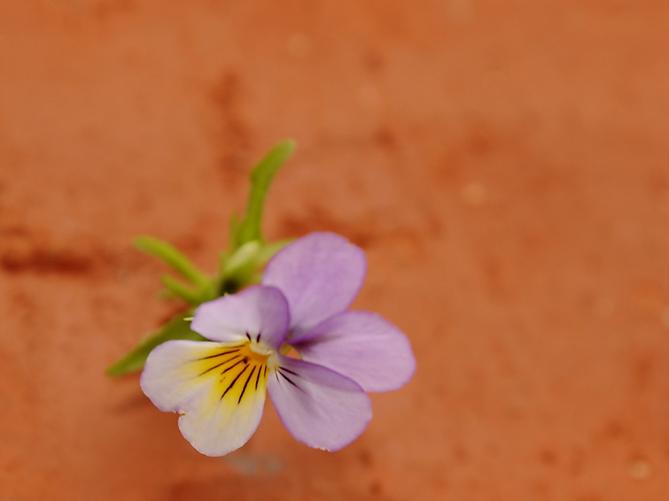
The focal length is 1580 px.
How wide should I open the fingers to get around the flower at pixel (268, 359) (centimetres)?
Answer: 1.9
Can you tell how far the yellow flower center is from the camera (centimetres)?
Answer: 13.1
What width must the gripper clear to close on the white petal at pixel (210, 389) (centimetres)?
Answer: 1.0
